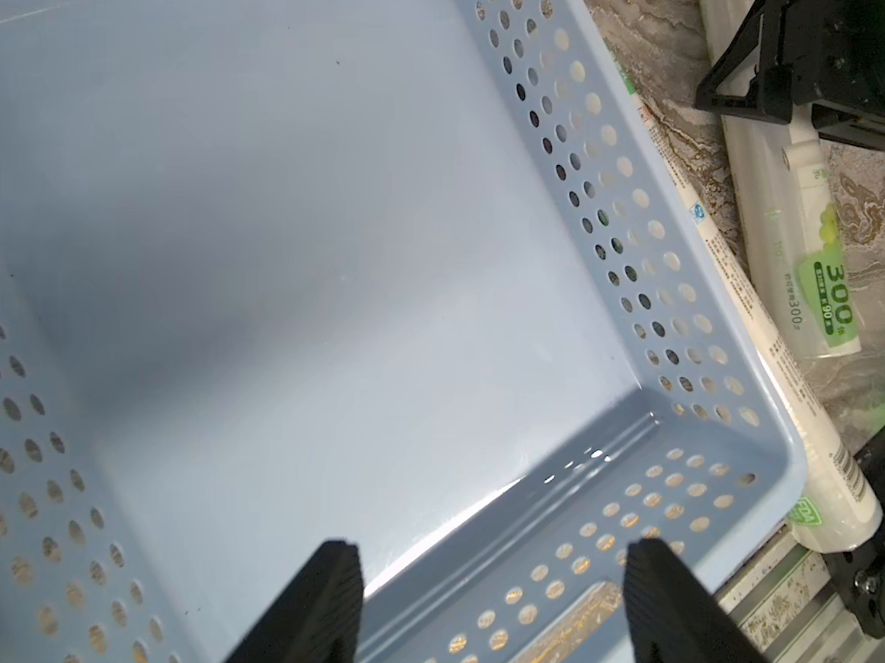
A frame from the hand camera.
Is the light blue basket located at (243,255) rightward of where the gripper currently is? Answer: No.
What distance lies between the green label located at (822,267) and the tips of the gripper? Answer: Approximately 28.5cm.
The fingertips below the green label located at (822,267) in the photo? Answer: Yes.
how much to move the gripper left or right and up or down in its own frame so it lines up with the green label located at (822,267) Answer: 19.1cm right / 3.7cm down.
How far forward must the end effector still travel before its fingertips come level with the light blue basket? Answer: Approximately 14.8cm.
